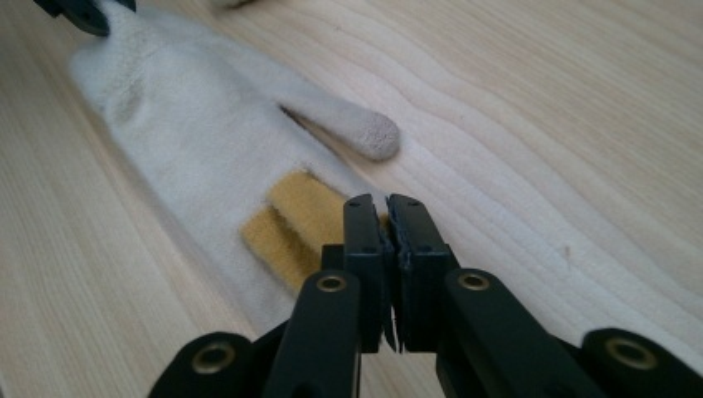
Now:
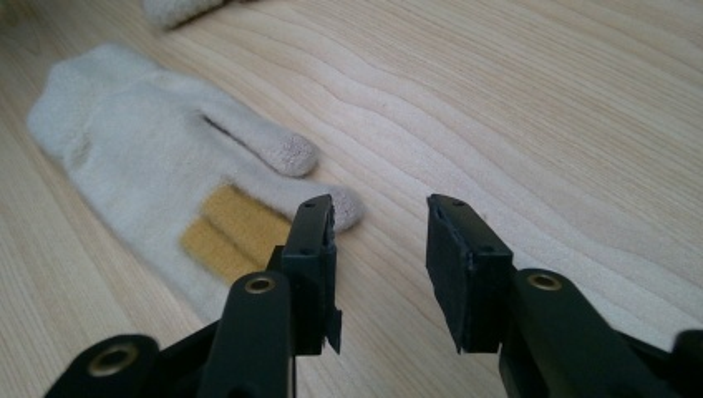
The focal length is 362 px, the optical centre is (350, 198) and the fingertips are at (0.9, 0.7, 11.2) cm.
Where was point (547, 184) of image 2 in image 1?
[635, 222]
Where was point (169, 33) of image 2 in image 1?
[230, 13]
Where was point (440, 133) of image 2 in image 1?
[522, 154]
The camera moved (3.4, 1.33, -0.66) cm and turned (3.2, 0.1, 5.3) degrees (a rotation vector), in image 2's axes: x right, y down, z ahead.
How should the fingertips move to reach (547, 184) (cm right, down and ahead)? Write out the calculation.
Same point in image 1: (635, 222)
Lens distortion: small
Corrected for the turn = (635, 222) rotated by (-3.2, -0.1, -5.3) degrees = (637, 216)
Disparity in x = 637 - 547 = 90 px
Pixels from centre = 637 - 350 = 287 px
Depth = (focal length * move right - pixels from centre * move ahead) / disparity = (362 * 3.4 - 287 * (-0.66)) / 90 = (1230.8 - (-189.42)) / 90 = 1420.22 / 90 = 15.8 cm
Right of the camera = (x - centre x) * depth / focal length = (547 - 350) * 15.8 / 362 = 8.6 cm
Down from the camera = (y - centre y) * depth / focal length = (184 - 198) * 15.8 / 362 = -0.6 cm
Offset = (right, down, depth) - fingertips = (8.6, -0.6, 15.8) - (0.9, 0.7, 11.2) = (7.7, -1.3, 4.6) cm
Between the fingers? no
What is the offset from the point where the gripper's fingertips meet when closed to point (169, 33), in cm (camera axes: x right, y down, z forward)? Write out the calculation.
Same point in image 1: (230, 13)
Lens distortion: small
Corrected for the turn = (230, 13) rotated by (-3.2, -0.1, -5.3) degrees = (217, 49)
Disparity in x = 217 - 169 = 48 px
Pixels from centre = 217 - 350 = -133 px
Depth = (focal length * move right - pixels from centre * move ahead) / disparity = (362 * 3.4 - (-133) * (-0.66)) / 48 = (1230.8 - 87.78) / 48 = 1143.02 / 48 = 23.8 cm
Right of the camera ≈ -12.0 cm
Down from the camera ≈ -11.0 cm
Offset = (right, down, depth) - fingertips = (-12.0, -11.0, 23.8) - (0.9, 0.7, 11.2) = (-12.9, -11.7, 12.6) cm
Between the fingers? no
